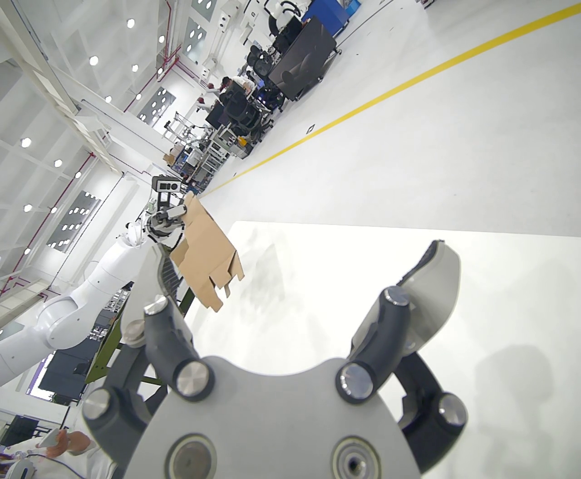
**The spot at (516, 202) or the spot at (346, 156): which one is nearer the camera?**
The spot at (516, 202).

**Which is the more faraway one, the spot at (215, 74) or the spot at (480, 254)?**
The spot at (215, 74).

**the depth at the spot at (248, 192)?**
~2.425 meters.

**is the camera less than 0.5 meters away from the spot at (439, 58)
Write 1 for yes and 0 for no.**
0

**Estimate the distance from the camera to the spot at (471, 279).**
~0.207 meters.

